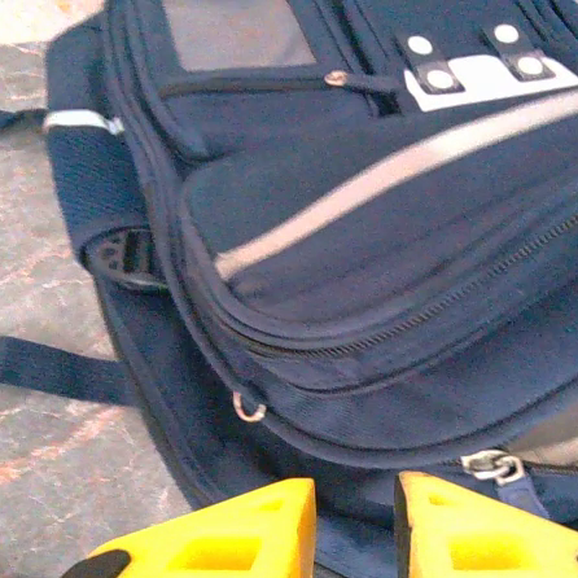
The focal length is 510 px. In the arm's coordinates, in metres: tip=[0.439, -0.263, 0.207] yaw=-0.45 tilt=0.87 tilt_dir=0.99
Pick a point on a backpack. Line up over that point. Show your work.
Backpack: pixel (322, 305)
Spot straight below the gripper: (317, 517)
Gap right in the image ≈ -0.005 m
Gap up in the image ≈ 0.051 m
Image right, in the arm's axes = (cos(yaw), sin(yaw)) = (cos(-0.45), sin(-0.45)) = (0.900, -0.435)
Image up, in the arm's axes = (-sin(yaw), cos(yaw)) = (0.435, 0.900)
Move = gap right × image right + gap up × image up = -0.005 × (0.900, -0.435) + 0.051 × (0.435, 0.900) = (0.018, 0.048) m
Target = tip + move = (0.439, -0.263) + (0.018, 0.048) = (0.457, -0.215) m
Length of the move = √(0.018² + 0.048²) = 0.051 m
Lined up to begin with (within 0.02 m)? 0.051 ≥ 0.02, so no
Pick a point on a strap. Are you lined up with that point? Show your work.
Strap: pixel (13, 362)
Spot straight below the gripper: (317, 517)
Gap right in the image ≈ -0.159 m
Gap up in the image ≈ 0.080 m
Image right, in the arm's axes = (cos(yaw), sin(yaw)) = (cos(-0.45), sin(-0.45)) = (0.900, -0.435)
Image up, in the arm's axes = (-sin(yaw), cos(yaw)) = (0.435, 0.900)
Move = gap right × image right + gap up × image up = -0.159 × (0.900, -0.435) + 0.080 × (0.435, 0.900) = (-0.108, 0.141) m
Target = tip + move = (0.439, -0.263) + (-0.108, 0.141) = (0.331, -0.122) m
Length of the move = √((-0.108)² + 0.141²) = 0.178 m
Lined up (within 0.02 m)? 0.178 ≥ 0.02, so no
